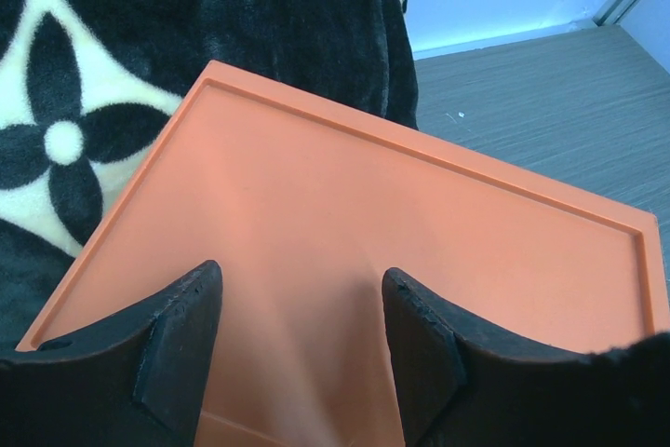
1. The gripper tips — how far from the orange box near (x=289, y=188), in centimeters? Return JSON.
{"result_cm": 4.4}
